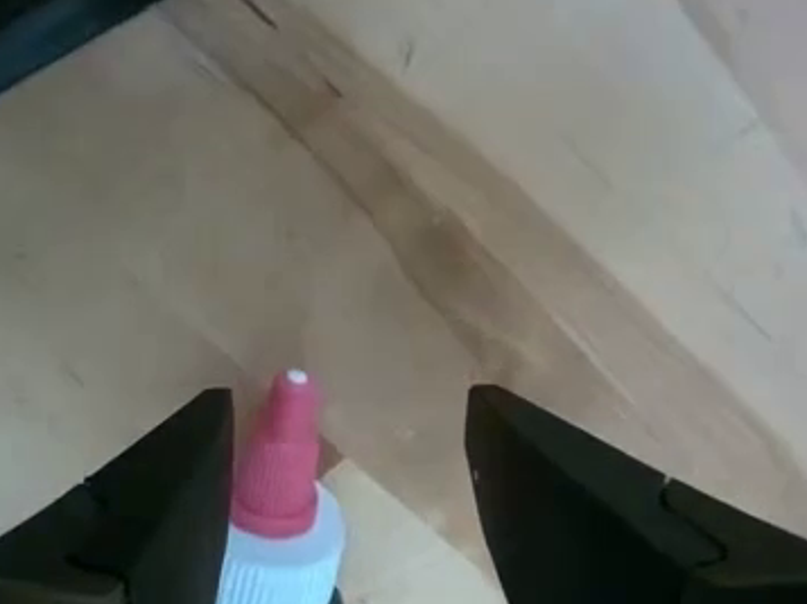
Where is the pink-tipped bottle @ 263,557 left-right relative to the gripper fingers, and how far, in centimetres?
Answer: 1.6 centimetres to the left
